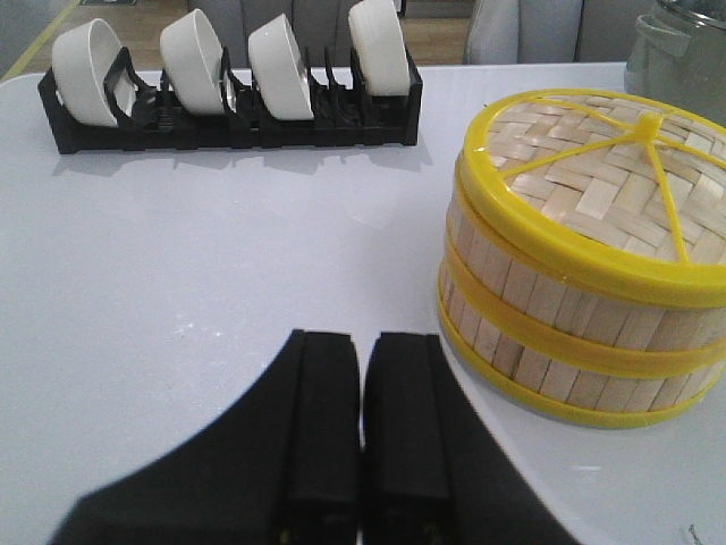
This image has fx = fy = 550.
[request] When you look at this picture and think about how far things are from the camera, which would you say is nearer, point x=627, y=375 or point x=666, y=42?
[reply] point x=627, y=375
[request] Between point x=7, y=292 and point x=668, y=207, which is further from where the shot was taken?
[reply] point x=7, y=292
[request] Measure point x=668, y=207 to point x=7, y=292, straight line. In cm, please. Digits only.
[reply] 48.3
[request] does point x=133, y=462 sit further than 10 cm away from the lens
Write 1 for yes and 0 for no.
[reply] 1
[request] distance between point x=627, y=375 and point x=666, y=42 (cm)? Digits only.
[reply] 48.6
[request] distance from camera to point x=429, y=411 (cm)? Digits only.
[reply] 8.9
